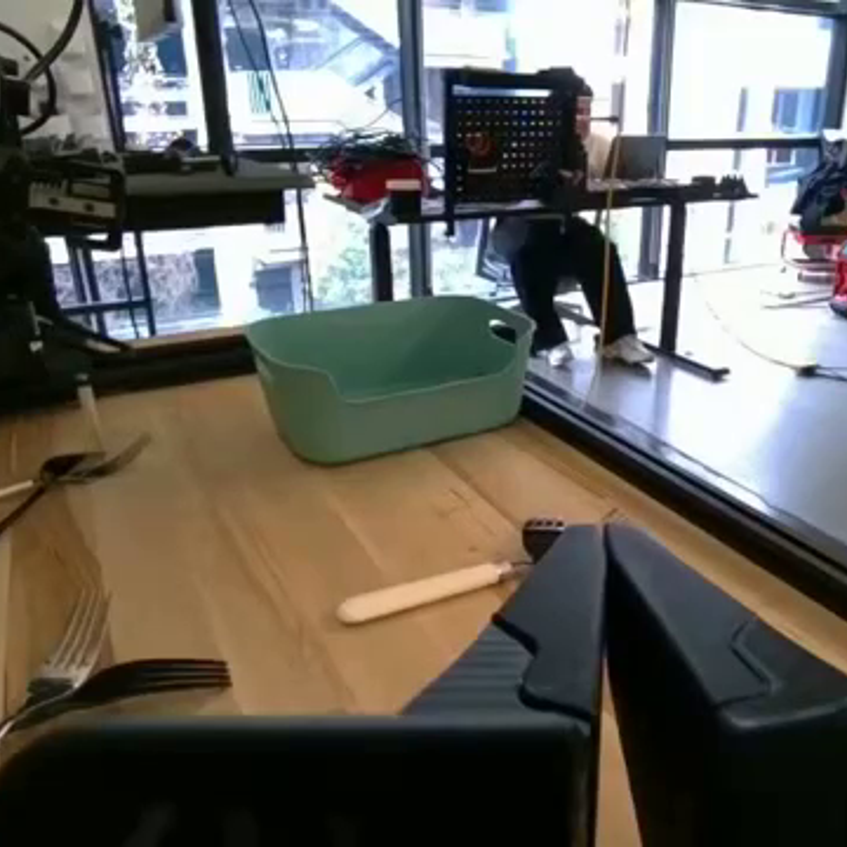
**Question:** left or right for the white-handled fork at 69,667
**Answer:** left

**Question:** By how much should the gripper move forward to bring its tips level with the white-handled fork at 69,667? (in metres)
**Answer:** 0.189

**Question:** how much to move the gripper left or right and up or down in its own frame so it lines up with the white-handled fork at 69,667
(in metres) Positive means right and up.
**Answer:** (-0.222, -0.170)

